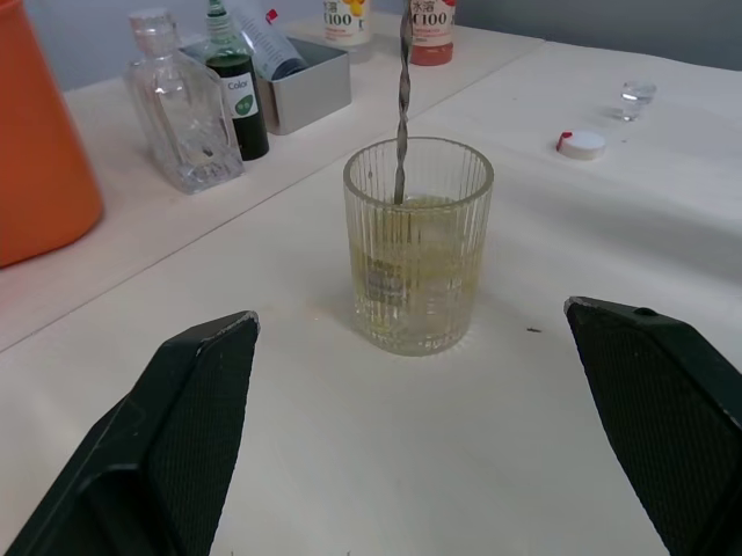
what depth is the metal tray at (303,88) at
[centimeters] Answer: 44.4 cm
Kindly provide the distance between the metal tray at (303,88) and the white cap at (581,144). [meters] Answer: 0.264 m
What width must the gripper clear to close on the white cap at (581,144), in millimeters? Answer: 40 mm
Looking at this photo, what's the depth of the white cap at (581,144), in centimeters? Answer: 39.1 cm
